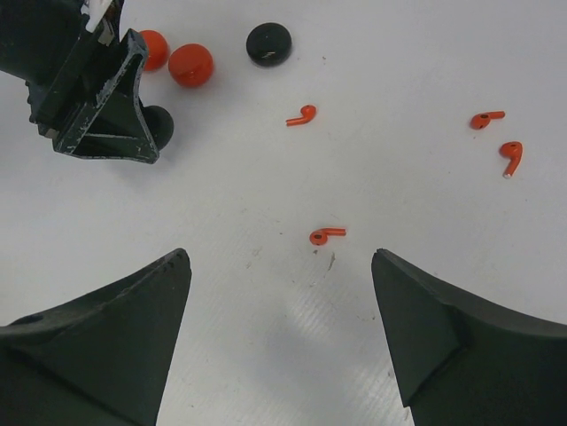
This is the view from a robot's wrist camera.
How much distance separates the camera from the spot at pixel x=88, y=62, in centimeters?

About 22.0 cm

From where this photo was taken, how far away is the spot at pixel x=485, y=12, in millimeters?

About 352 mm

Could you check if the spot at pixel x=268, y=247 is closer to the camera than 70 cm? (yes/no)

Yes

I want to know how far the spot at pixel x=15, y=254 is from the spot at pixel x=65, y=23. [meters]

About 0.253 m

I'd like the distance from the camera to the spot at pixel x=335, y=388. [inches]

About 10.6 in

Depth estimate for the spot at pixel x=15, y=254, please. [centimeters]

About 34.8 cm

